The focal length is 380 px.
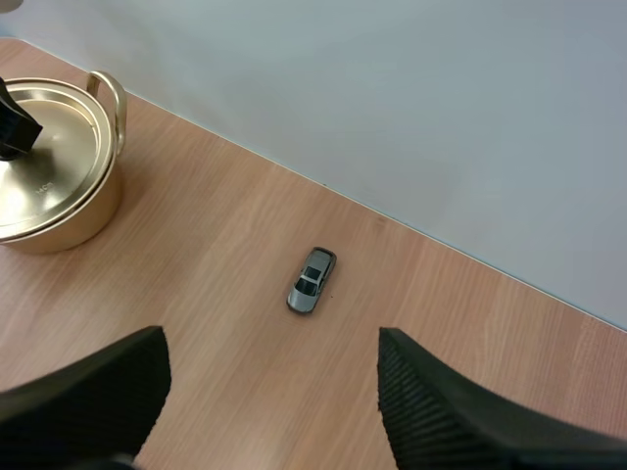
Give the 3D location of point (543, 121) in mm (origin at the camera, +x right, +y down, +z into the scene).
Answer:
(136, -70, 224)

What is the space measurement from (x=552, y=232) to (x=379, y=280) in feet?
0.498

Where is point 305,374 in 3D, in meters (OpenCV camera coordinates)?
(-0.009, 0.119, 0.333)

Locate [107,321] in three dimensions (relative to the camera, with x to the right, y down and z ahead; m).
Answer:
(-0.190, 0.076, 0.344)

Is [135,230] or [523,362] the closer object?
[523,362]

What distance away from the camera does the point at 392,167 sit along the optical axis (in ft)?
1.085

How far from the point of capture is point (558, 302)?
368 mm

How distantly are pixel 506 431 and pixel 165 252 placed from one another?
364 mm

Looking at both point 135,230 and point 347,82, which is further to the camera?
point 135,230

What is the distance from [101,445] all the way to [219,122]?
378 millimetres

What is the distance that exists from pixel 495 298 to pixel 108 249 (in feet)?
1.256

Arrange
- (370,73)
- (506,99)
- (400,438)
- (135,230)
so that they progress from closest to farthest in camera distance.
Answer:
(400,438) → (506,99) → (370,73) → (135,230)

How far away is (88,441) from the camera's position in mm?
76

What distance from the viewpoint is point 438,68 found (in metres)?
0.229

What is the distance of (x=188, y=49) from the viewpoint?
333mm

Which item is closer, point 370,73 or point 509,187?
point 370,73

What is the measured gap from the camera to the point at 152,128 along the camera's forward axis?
436mm

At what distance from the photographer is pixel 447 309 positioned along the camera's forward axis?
0.362 m

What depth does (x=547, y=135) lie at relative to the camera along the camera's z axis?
230mm

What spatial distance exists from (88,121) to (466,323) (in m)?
0.403

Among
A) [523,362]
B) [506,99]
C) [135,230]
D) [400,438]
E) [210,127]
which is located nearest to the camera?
[400,438]

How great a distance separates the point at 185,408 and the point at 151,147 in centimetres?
27.9

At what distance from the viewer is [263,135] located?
0.392 meters
